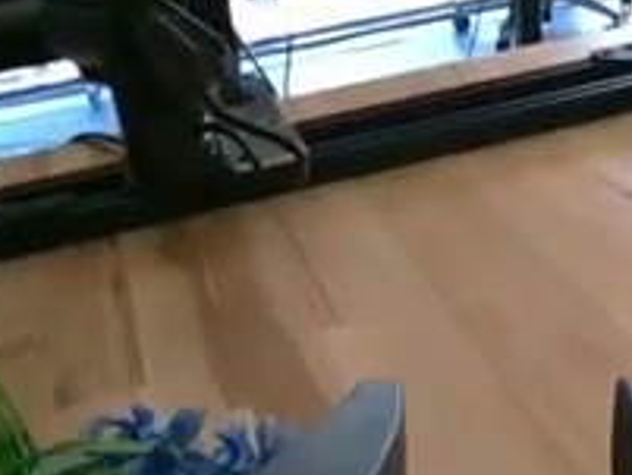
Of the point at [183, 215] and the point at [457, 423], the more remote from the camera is the point at [183, 215].
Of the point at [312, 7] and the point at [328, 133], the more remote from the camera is the point at [312, 7].
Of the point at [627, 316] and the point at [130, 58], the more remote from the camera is the point at [130, 58].
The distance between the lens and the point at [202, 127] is 65.7 cm.
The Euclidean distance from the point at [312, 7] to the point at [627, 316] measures 315.3 cm.
